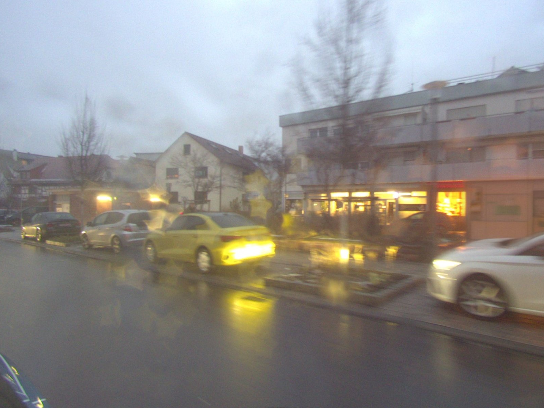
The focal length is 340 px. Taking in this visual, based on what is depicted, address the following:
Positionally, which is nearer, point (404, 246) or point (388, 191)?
point (404, 246)

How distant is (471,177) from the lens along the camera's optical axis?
21965 mm

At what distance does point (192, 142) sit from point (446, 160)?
2565 centimetres

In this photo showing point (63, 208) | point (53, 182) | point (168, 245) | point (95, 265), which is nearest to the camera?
point (168, 245)

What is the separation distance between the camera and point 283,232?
43.2ft

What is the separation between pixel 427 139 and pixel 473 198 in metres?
10.1

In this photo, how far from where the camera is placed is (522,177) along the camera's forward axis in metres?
20.3

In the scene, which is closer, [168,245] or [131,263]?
[168,245]

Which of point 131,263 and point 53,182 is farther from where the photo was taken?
point 53,182

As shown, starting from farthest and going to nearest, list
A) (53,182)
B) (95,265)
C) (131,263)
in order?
1. (53,182)
2. (131,263)
3. (95,265)

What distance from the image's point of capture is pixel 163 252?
30.6 ft

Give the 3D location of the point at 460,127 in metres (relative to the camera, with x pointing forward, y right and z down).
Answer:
(22.37, 12.64, -4.98)

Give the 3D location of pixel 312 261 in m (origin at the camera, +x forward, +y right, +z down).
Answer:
(10.44, 1.25, 1.71)

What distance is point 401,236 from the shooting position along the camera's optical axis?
10.8 m

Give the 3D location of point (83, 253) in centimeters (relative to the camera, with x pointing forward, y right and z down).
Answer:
(1291, -705, 181)

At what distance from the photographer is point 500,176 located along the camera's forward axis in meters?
21.0

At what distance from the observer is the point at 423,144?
2482 centimetres

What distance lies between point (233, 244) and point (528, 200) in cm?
2196

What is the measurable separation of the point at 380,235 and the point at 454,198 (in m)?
24.0

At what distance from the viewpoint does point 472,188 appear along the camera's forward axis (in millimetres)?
22164

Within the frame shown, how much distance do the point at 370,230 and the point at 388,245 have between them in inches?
57.0

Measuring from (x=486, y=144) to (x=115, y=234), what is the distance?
23026 millimetres

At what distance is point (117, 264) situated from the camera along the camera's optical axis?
10.4m
